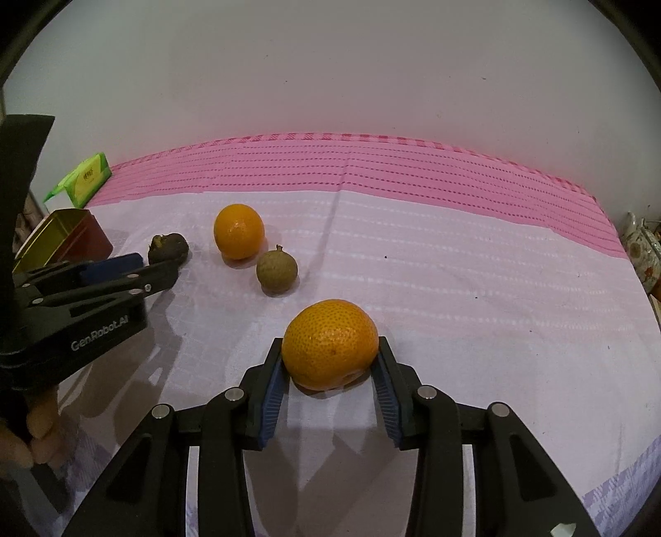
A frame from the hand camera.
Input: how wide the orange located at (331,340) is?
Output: 40 millimetres
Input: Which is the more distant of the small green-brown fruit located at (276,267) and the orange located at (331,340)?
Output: the small green-brown fruit
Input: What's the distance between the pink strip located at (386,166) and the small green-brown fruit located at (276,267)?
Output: 186 millimetres
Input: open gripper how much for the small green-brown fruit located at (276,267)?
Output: 24 millimetres
